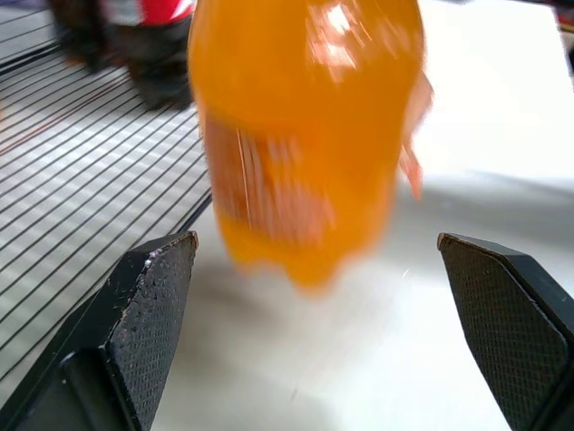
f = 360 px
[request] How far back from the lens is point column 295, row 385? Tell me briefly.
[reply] Estimated at 14.2 centimetres.
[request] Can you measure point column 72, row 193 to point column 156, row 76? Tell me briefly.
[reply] I'd say 10.2 centimetres.
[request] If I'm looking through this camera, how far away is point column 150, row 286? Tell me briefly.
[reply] Its depth is about 7.0 centimetres.
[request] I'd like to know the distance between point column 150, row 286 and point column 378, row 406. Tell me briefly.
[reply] It's about 10.8 centimetres.
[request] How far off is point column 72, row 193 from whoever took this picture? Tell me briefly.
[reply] Around 22.1 centimetres.
